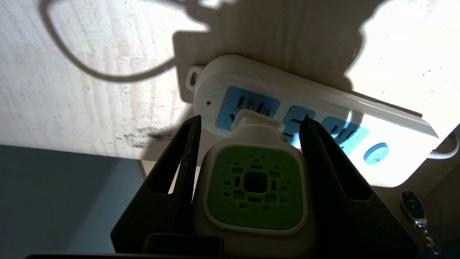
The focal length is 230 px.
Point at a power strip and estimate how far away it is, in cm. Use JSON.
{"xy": [237, 70], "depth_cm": 14.1}
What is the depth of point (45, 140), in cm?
22.3
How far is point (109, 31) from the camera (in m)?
0.155
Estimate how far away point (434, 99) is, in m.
0.171
